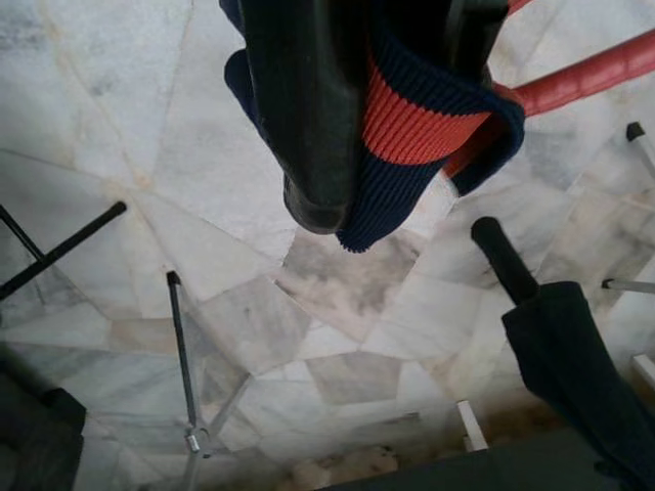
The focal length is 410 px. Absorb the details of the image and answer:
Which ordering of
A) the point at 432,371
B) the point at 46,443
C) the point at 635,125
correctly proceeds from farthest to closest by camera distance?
the point at 432,371 → the point at 46,443 → the point at 635,125

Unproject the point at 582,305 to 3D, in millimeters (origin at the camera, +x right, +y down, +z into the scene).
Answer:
(343, 69, 541)

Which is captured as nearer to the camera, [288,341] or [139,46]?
[139,46]

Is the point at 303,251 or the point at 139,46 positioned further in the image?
the point at 303,251

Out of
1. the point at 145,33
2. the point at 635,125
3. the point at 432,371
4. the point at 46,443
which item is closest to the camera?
the point at 145,33

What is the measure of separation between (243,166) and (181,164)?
4.50 inches

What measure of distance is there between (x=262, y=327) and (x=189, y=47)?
635 millimetres

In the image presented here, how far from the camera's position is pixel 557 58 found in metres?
0.734

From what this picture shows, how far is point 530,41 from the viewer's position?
0.715 metres

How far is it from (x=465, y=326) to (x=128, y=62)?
95.3cm

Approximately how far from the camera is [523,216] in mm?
903

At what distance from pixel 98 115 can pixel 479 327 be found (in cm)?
99.3

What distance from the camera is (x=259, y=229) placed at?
860 millimetres

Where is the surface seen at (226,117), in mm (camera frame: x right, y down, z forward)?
(-180, -246, 731)

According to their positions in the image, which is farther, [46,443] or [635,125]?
[46,443]

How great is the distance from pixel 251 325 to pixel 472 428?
70.2 cm

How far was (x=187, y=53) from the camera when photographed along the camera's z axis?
0.671 m

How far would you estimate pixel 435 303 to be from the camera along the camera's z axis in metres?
1.019

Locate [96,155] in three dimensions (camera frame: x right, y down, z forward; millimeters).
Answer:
(-425, -181, 747)

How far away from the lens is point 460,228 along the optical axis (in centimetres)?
90.4

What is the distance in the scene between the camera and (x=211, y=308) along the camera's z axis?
0.966 m

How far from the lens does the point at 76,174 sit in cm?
76.4

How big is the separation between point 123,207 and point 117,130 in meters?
0.147
